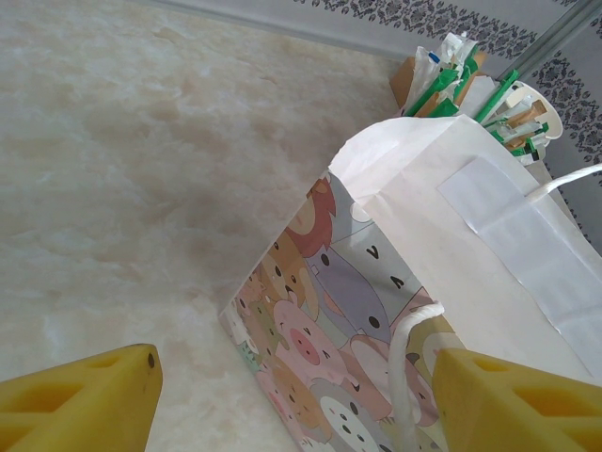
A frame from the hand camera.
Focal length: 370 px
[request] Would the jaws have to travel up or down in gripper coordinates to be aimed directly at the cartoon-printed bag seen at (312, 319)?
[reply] You'd move down.
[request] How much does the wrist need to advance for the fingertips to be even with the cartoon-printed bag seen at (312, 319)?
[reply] Looks like 10 centimetres.
